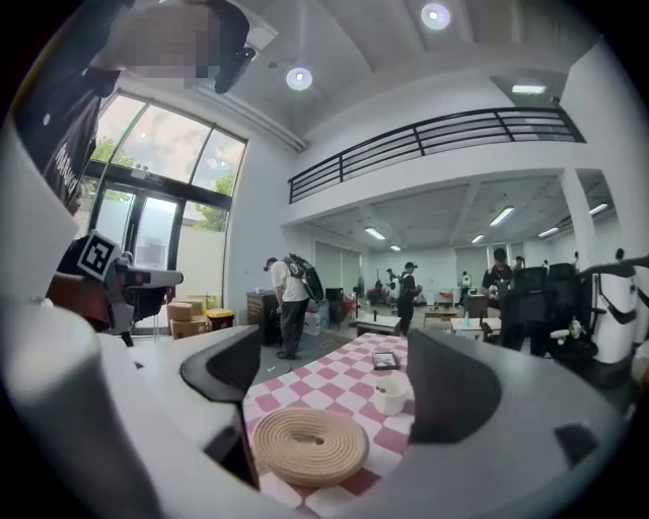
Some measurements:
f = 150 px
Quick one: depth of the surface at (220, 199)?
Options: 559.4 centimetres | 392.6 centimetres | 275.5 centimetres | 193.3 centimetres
275.5 centimetres
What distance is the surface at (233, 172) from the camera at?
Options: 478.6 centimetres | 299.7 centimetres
299.7 centimetres
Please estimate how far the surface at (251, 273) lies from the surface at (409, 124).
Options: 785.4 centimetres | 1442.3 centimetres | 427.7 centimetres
427.7 centimetres
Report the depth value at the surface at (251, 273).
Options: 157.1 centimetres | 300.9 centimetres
300.9 centimetres
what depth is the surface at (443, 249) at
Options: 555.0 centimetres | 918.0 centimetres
555.0 centimetres
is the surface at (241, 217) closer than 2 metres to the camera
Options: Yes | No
No
